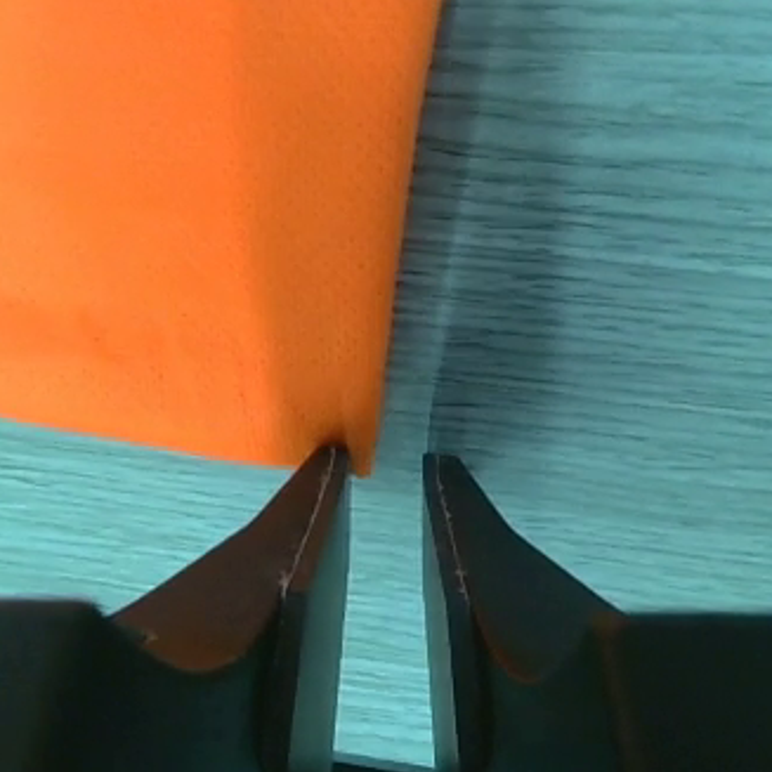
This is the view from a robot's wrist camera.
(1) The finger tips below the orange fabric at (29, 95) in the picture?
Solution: yes
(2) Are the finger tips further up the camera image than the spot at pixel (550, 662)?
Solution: yes
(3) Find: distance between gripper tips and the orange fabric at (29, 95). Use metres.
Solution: 0.077 m
